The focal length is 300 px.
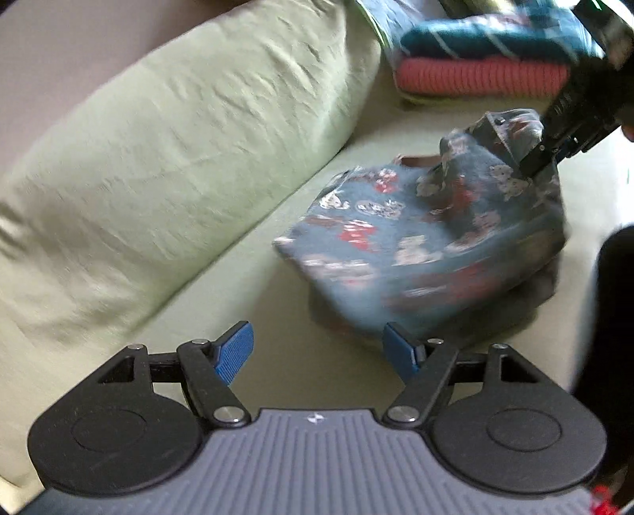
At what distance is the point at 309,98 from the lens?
0.588 meters

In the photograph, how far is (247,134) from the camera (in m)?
0.552

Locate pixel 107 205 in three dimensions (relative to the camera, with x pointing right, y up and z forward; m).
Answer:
(-0.390, 0.101, 0.450)

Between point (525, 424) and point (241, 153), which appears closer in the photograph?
point (525, 424)

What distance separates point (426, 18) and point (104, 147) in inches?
37.25

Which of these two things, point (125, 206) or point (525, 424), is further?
point (125, 206)

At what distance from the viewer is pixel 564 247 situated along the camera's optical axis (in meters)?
0.205

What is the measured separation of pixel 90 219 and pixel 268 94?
433 millimetres

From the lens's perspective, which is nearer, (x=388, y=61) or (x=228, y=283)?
(x=228, y=283)

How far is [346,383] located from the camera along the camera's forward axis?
232 millimetres

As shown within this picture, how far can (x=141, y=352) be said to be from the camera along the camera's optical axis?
87 mm

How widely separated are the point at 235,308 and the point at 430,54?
0.717 m

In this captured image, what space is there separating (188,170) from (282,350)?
1.312 feet

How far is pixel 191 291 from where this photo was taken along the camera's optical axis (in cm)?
50.7

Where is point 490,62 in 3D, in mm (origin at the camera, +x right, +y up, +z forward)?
(372, 423, 459)

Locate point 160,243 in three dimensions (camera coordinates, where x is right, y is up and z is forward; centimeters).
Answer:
(-30.6, 3.0, 52.7)

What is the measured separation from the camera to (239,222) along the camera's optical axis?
595mm

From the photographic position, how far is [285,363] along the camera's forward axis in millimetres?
280

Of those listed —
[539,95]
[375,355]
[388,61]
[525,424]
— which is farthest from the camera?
[388,61]

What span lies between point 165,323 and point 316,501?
1.697 feet

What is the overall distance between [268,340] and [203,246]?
33.3 centimetres

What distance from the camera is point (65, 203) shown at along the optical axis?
0.399m

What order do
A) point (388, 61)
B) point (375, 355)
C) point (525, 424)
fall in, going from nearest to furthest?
point (525, 424) < point (375, 355) < point (388, 61)
